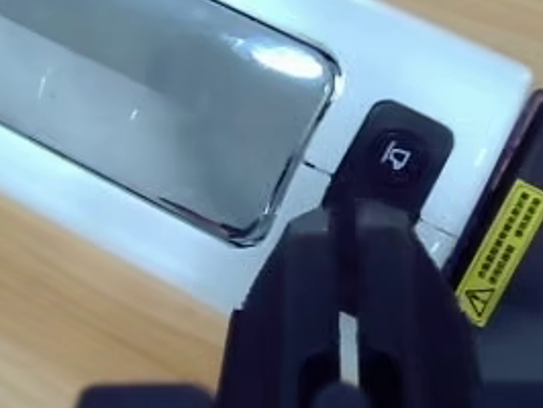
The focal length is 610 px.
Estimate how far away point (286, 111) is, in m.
0.14
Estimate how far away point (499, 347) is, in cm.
18.6
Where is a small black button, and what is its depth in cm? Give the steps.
Pixel: (392, 164)
Endpoints: (350, 147), (431, 187)
Span in pixels = √((431 − 350)² + (187 − 147)²) = 90 px
Real span ≈ 2.0 cm
Depth = focal length × real span / span in pixels = 610 × 2.0 / 90 = 13.6 cm
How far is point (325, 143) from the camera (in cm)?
14.0
